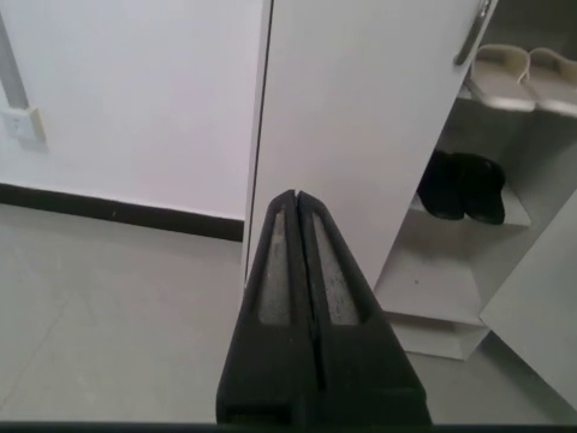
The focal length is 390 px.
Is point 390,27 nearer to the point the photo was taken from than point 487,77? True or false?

True.

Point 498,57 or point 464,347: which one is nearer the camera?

point 498,57

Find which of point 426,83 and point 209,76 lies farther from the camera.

point 209,76

